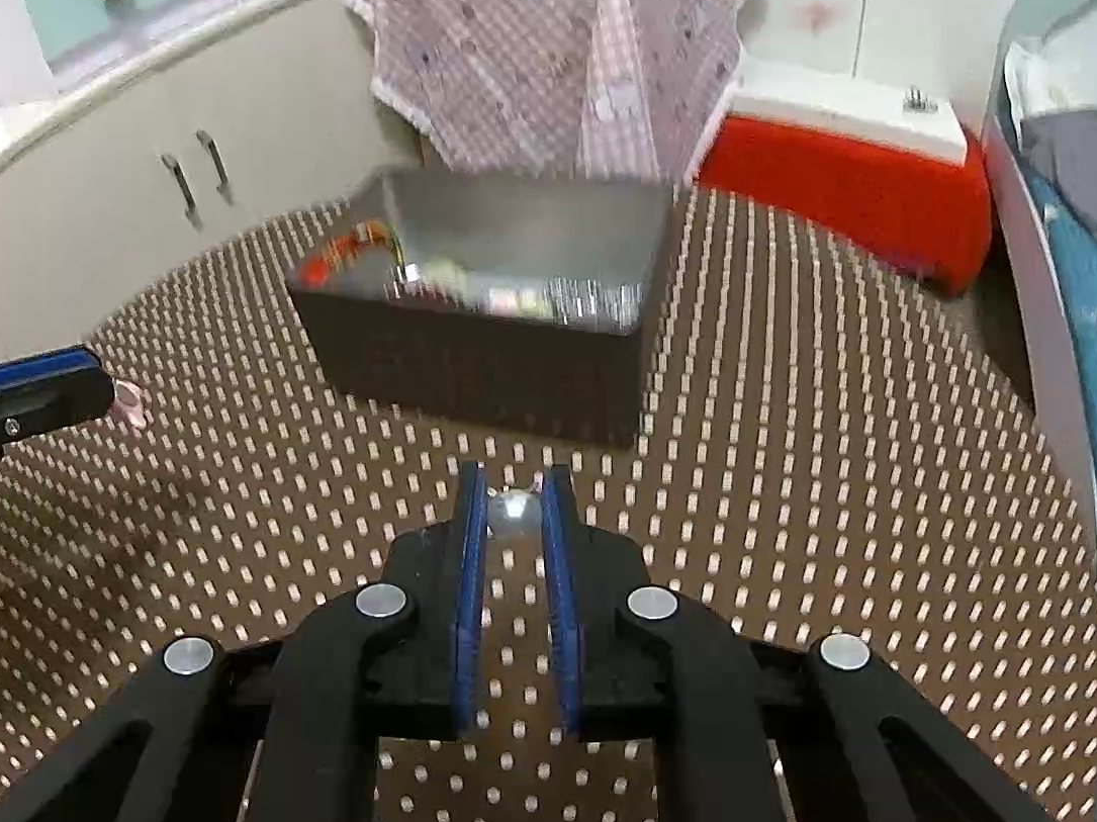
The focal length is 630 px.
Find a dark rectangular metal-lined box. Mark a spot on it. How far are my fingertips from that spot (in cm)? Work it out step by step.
Where the fingertips would meet: at (514, 500), depth: about 12.9 cm
Dark rectangular metal-lined box: at (542, 333), depth: about 20.6 cm
Forward = object depth - fingertip depth = 20.6 - 12.9 = 7.7 cm
Right of the fingertips: about 1.0 cm
Down from the fingertips: about -3.5 cm
Distance = sqrt(forward^2 + right^2 + down^2) = sqrt(7.7^2 + 1.0^2 + (-3.5)^2) = 8.5 cm
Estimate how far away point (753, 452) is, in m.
0.230
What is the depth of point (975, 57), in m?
1.084
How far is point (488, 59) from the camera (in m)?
0.980
